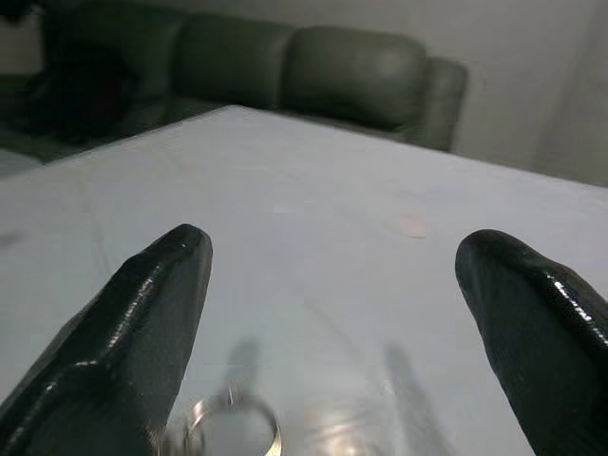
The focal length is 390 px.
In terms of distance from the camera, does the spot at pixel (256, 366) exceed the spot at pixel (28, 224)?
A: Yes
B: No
B: No

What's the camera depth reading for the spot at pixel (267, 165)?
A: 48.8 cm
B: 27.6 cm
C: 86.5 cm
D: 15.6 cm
A: 48.8 cm

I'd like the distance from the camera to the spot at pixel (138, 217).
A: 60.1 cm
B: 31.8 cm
B: 31.8 cm

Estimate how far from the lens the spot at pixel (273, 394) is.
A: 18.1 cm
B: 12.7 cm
A: 18.1 cm

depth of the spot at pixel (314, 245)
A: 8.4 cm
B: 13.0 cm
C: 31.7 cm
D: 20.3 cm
C: 31.7 cm

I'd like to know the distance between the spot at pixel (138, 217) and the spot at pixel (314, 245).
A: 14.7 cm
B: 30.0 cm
A: 14.7 cm

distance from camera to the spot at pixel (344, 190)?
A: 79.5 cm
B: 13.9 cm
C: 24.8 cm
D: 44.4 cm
D: 44.4 cm

